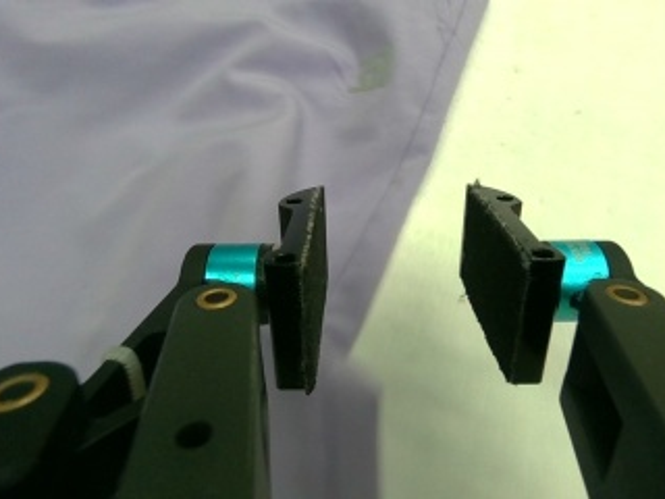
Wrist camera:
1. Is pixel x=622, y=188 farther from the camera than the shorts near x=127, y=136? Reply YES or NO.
NO
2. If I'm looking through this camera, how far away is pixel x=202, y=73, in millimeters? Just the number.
203
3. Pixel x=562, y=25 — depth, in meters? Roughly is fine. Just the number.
0.19
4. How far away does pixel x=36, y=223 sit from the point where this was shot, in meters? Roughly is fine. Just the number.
0.17
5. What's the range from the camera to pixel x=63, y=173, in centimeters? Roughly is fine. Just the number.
18
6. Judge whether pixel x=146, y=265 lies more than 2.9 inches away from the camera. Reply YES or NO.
YES
